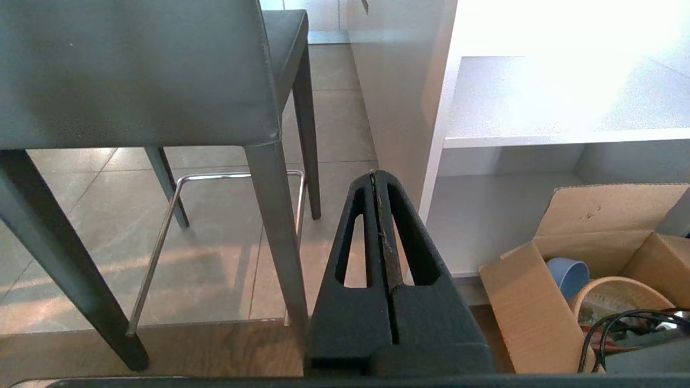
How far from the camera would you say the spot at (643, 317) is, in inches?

about 22.6 inches

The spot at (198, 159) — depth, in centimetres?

about 125.0 centimetres

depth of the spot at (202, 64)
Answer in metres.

about 0.321 metres

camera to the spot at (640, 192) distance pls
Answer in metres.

about 0.611 metres

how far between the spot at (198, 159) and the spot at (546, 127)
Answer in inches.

about 43.7 inches

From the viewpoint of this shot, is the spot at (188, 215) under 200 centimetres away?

yes

